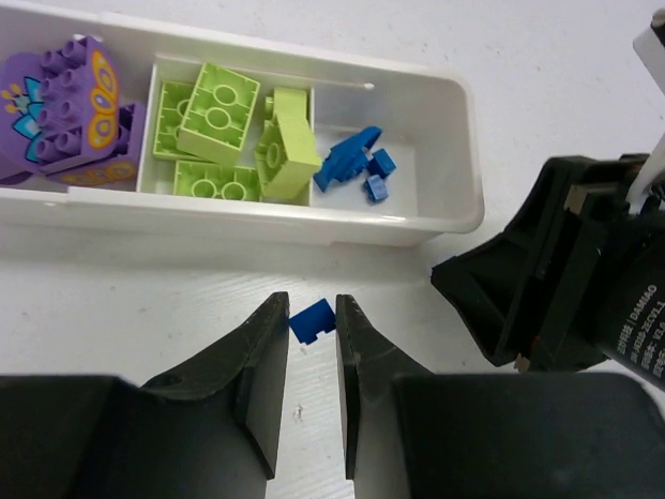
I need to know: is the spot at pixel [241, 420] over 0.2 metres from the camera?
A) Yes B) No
B)
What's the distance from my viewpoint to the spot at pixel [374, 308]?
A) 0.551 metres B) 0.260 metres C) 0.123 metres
B)
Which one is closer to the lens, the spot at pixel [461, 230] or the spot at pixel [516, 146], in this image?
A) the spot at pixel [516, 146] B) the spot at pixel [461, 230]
B)
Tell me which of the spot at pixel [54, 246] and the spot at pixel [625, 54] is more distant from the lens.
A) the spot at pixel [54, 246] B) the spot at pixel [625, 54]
B)
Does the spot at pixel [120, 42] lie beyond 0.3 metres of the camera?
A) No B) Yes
A)
